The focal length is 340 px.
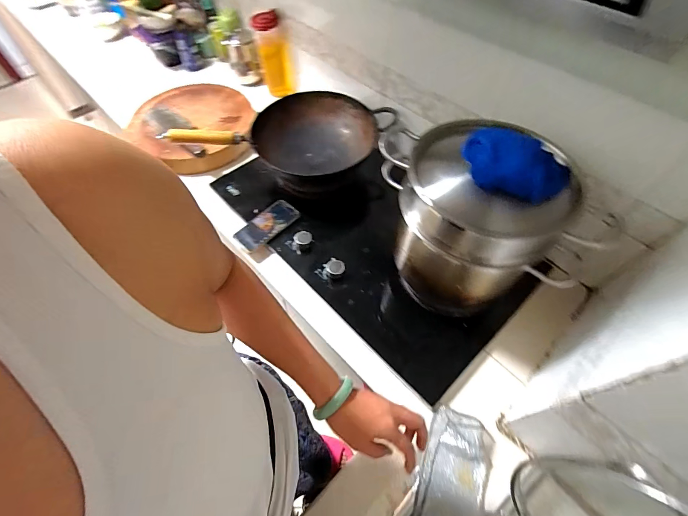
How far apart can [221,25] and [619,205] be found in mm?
1299

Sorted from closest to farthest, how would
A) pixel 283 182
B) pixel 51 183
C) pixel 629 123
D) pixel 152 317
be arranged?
pixel 51 183 < pixel 152 317 < pixel 629 123 < pixel 283 182

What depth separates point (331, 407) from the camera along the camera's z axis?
16.34 inches

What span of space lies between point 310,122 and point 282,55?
34.3 centimetres

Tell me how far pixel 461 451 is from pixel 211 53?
146.3 cm

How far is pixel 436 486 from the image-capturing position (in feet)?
1.890

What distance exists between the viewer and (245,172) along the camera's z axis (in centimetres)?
95.6

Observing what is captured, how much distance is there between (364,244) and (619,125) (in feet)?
1.928

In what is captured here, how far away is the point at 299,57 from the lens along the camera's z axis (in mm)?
1103

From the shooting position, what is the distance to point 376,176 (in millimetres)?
886

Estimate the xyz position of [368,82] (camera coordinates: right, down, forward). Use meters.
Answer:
(0.064, -0.478, 0.935)

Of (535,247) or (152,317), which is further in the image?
(535,247)

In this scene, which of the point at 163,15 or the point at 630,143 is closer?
the point at 630,143

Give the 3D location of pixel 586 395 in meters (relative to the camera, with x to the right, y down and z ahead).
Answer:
(0.296, 0.168, 0.421)

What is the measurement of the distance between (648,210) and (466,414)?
0.489m

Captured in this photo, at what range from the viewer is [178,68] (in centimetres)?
129.6

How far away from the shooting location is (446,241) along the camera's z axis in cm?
55.8

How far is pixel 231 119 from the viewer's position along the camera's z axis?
3.429 feet

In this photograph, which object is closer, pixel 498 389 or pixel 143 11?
pixel 498 389

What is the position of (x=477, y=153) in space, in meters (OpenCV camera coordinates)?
(0.200, -0.158, 0.518)

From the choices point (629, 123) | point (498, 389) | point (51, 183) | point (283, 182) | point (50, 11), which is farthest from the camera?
point (50, 11)

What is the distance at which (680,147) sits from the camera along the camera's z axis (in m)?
0.530

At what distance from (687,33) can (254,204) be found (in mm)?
822
